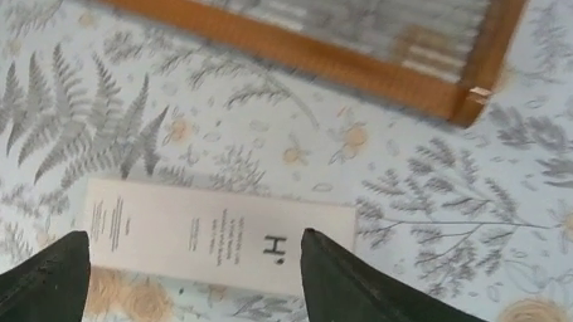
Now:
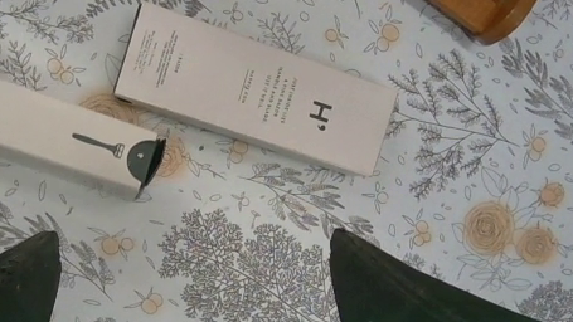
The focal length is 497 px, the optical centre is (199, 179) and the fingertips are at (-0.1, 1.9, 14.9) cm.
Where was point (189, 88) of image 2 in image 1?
[142, 247]
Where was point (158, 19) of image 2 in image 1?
[103, 189]
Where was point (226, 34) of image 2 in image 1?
[167, 188]
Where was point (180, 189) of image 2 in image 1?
out of view
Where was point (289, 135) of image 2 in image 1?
[246, 275]
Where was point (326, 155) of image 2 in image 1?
[290, 288]
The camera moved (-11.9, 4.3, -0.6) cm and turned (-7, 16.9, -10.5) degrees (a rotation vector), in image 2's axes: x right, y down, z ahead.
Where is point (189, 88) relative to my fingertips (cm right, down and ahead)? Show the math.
Match in image 1: (142, 247)
Lens distortion: small
With the camera's turn undone = (142, 247) rotated by (7, -16.9, 10.5) degrees = (-22, 162)
Parallax in x = -22 - 189 = -211 px
Pixels from centre = -22 - 199 = -221 px
Depth = (focal length × move right - pixels from centre × move ahead) / parallax = (497 × (-11.9) - (-221) × (-0.6)) / (-211) = (-5914.3 - 132.6) / (-211) = -6046.9 / (-211) = 28.7 cm
Right of the camera = (x - centre x) × depth / focal length = (189 - 199) × 28.7 / 497 = -0.6 cm
Down from the camera = (y - centre y) × depth / focal length = (88 - 179) × 28.7 / 497 = -5.3 cm
From the fingertips = (right, down, depth) - fingertips = (-0.6, -5.3, 28.7) - (-0.1, 1.9, 14.9) = (-0.5, -7.2, 13.8) cm
Would closing now pinch that exact spot? no
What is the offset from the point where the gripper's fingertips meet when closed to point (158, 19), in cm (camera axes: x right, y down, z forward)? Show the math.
Match in image 1: (103, 189)
Lens distortion: small
With the camera's turn undone = (103, 189) rotated by (7, -16.9, 10.5) degrees = (-58, 91)
Parallax in x = -58 - 158 = -216 px
Pixels from centre = -58 - 199 = -257 px
Depth = (focal length × move right - pixels from centre × move ahead) / parallax = (497 × (-11.9) - (-257) × (-0.6)) / (-216) = (-5914.3 - 154.2) / (-216) = -6068.5 / (-216) = 28.1 cm
Right of the camera = (x - centre x) × depth / focal length = (158 - 199) × 28.1 / 497 = -2.3 cm
Down from the camera = (y - centre y) × depth / focal length = (19 - 179) × 28.1 / 497 = -9.0 cm
From the fingertips = (right, down, depth) - fingertips = (-2.3, -9.0, 28.1) - (-0.1, 1.9, 14.9) = (-2.2, -10.9, 13.2) cm
Would closing now pinch that exact spot? no
